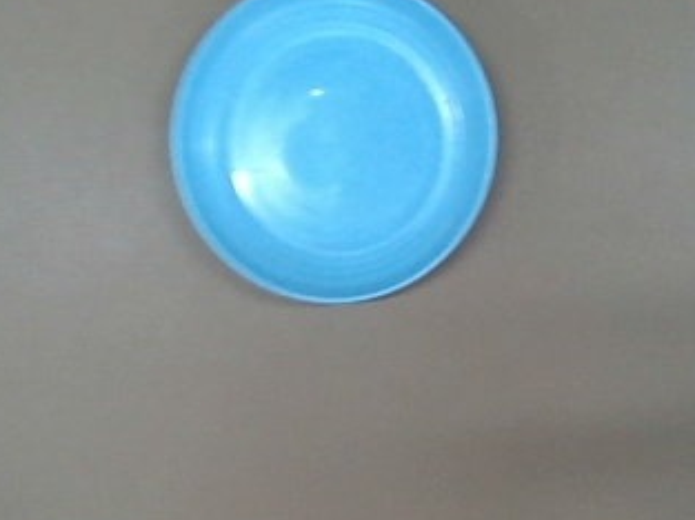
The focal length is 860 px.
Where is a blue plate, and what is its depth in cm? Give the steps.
Position in the image: (334, 132)
Edge pixels: (172, 137), (496, 137)
Size in the image = 496 - 172 = 324 px
Real size: about 20.0 cm
Distance = focal length * real size / size in the image = 860 * 20.0 / 324 = 53.1 cm
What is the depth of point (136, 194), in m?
0.56
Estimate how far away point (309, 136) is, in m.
0.55
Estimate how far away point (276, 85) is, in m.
0.55
